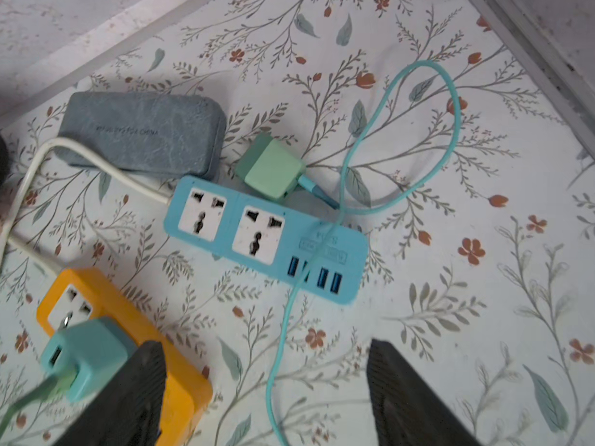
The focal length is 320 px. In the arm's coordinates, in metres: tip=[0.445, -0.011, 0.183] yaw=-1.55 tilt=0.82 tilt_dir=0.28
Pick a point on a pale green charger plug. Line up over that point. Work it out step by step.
Pale green charger plug: pixel (271, 170)
Where the gripper would land: (326, 319)
Error right in the image: about -0.035 m
Error up in the image: about 0.106 m
Image right, in the arm's axes = (cos(yaw), sin(yaw)) = (cos(-1.55), sin(-1.55)) = (0.021, -1.000)
Image up, in the arm's axes = (-sin(yaw), cos(yaw)) = (1.000, 0.021)
Move = error right * image right + error up * image up = -0.035 * (0.021, -1.000) + 0.106 * (1.000, 0.021) = (0.105, 0.037) m
Goal = tip + move = (0.445, -0.011) + (0.105, 0.037) = (0.550, 0.026) m
Length of the move = sqrt(0.105^2 + 0.037^2) = 0.111 m
Already lined up (within 0.02 m)? 0.111 >= 0.02, so no
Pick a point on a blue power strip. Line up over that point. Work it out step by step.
Blue power strip: pixel (249, 230)
Where the gripper would land: (326, 319)
Error right in the image: about -0.052 m
Error up in the image: about 0.061 m
Image right, in the arm's axes = (cos(yaw), sin(yaw)) = (cos(-1.55), sin(-1.55)) = (0.021, -1.000)
Image up, in the arm's axes = (-sin(yaw), cos(yaw)) = (1.000, 0.021)
Move = error right * image right + error up * image up = -0.052 * (0.021, -1.000) + 0.061 * (1.000, 0.021) = (0.060, 0.053) m
Goal = tip + move = (0.445, -0.011) + (0.060, 0.053) = (0.505, 0.042) m
Length of the move = sqrt(0.060^2 + 0.053^2) = 0.080 m
Already lined up (within 0.02 m)? 0.080 >= 0.02, so no
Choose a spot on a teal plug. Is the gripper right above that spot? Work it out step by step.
Teal plug: pixel (92, 348)
Where the gripper would land: (326, 319)
Error right in the image: about -0.149 m
Error up in the image: about -0.015 m
Image right, in the arm's axes = (cos(yaw), sin(yaw)) = (cos(-1.55), sin(-1.55)) = (0.021, -1.000)
Image up, in the arm's axes = (-sin(yaw), cos(yaw)) = (1.000, 0.021)
Move = error right * image right + error up * image up = -0.149 * (0.021, -1.000) + (-0.015) * (1.000, 0.021) = (-0.018, 0.149) m
Goal = tip + move = (0.445, -0.011) + (-0.018, 0.149) = (0.427, 0.138) m
Length of the move = sqrt((-0.018)^2 + 0.149^2) = 0.150 m
Lined up (within 0.02 m)? 0.150 >= 0.02, so no
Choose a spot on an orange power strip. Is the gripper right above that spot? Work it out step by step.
Orange power strip: pixel (188, 392)
Where the gripper would land: (326, 319)
Error right in the image: about -0.097 m
Error up in the image: about -0.045 m
Image right, in the arm's axes = (cos(yaw), sin(yaw)) = (cos(-1.55), sin(-1.55)) = (0.021, -1.000)
Image up, in the arm's axes = (-sin(yaw), cos(yaw)) = (1.000, 0.021)
Move = error right * image right + error up * image up = -0.097 * (0.021, -1.000) + (-0.045) * (1.000, 0.021) = (-0.047, 0.096) m
Goal = tip + move = (0.445, -0.011) + (-0.047, 0.096) = (0.398, 0.085) m
Length of the move = sqrt((-0.047)^2 + 0.096^2) = 0.107 m
Lined up (within 0.02 m)? 0.107 >= 0.02, so no
